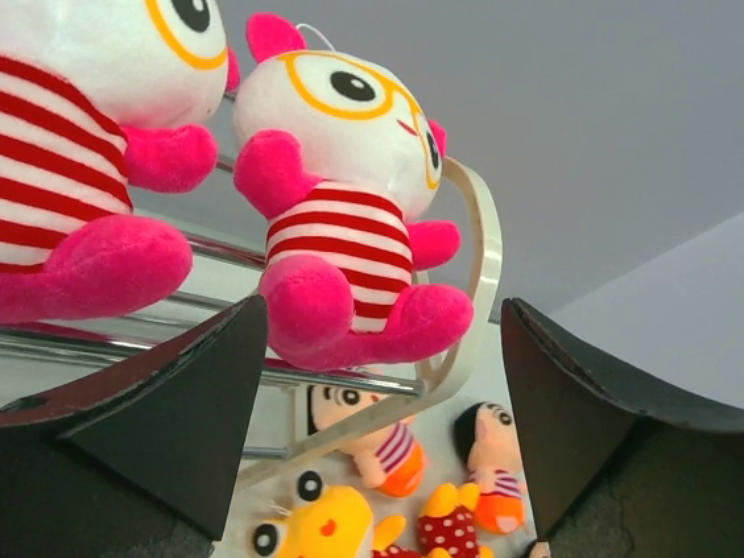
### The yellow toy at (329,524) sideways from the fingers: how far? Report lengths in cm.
Left 6.8 cm.

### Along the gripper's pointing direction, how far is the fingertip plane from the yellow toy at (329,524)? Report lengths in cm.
About 2.6 cm.

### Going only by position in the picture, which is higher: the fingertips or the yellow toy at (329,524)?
The fingertips.

